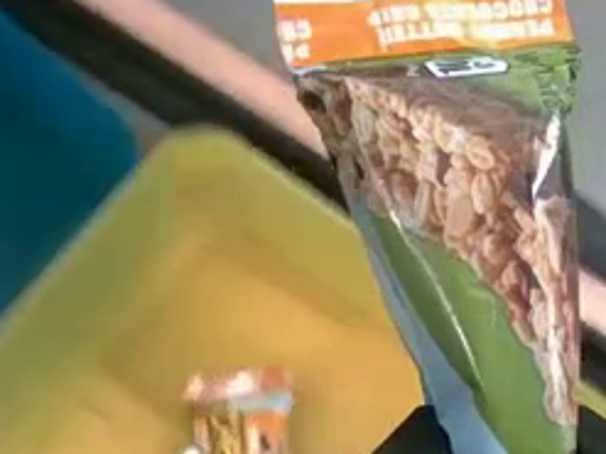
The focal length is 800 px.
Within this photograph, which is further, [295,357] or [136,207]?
[295,357]

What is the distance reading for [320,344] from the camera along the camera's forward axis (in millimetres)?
306

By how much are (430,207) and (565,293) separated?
1.9 cm

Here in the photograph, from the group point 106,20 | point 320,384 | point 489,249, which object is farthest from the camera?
point 106,20

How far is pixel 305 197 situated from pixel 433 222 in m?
0.17

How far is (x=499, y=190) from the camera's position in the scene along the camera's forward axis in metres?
0.09

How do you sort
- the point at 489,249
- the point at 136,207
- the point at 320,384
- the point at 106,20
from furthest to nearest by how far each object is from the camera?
the point at 106,20 > the point at 320,384 > the point at 136,207 > the point at 489,249

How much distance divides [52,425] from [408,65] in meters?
0.24

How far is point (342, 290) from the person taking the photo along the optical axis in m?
0.30

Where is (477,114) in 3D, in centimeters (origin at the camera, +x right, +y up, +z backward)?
(2.2, 1.4, -10.0)

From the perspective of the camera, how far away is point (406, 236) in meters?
0.10

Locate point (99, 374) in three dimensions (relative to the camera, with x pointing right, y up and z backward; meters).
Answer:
(-0.074, -0.055, -0.305)

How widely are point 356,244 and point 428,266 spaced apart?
167 millimetres

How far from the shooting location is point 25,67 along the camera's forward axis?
1.035 ft

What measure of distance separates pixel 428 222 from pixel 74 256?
181 mm

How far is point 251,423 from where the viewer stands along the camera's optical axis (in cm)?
28.2

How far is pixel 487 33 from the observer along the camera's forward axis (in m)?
0.11

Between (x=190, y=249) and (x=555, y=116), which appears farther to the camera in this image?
(x=190, y=249)

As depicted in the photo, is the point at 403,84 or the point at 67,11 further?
the point at 67,11

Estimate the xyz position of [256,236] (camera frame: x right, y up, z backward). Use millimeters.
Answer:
(-17, -4, -312)

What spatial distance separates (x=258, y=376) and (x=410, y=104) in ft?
0.68

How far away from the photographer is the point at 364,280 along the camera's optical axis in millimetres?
286

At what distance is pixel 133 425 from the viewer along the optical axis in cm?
30.1
